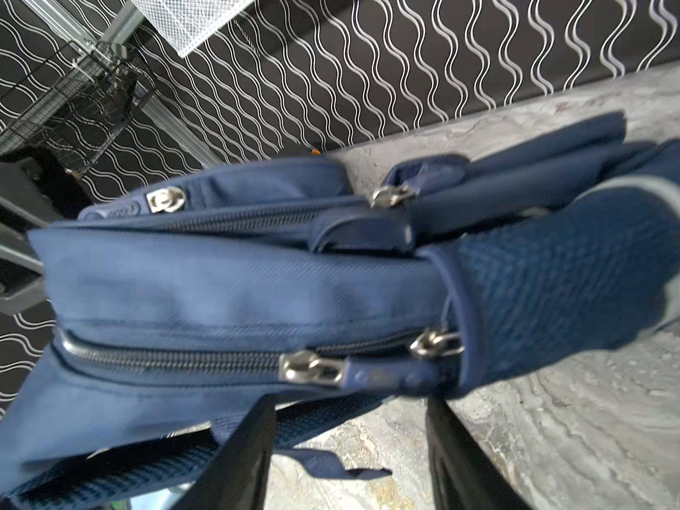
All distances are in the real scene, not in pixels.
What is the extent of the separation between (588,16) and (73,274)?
22.80 inches

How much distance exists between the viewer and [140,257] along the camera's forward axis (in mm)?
105

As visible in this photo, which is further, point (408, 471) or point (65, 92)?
point (65, 92)

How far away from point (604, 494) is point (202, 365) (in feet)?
0.988

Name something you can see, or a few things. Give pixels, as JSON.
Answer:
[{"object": "paired zip sliders", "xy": [312, 369]}]

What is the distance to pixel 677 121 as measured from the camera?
12.06 inches

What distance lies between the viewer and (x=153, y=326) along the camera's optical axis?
0.341 feet

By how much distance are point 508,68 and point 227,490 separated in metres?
0.582

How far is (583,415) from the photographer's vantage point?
0.770ft

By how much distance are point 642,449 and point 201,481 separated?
312mm

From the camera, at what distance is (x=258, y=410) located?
8.6cm

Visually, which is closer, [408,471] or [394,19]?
[408,471]

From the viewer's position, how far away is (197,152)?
888 millimetres

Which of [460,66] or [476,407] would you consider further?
[460,66]

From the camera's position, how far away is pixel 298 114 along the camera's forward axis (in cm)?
66.9

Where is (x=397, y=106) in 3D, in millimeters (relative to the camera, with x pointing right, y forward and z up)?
(117, 566, 280)

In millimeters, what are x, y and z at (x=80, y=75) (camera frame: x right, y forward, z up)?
(-600, 683, 389)

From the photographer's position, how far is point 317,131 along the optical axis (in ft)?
2.262
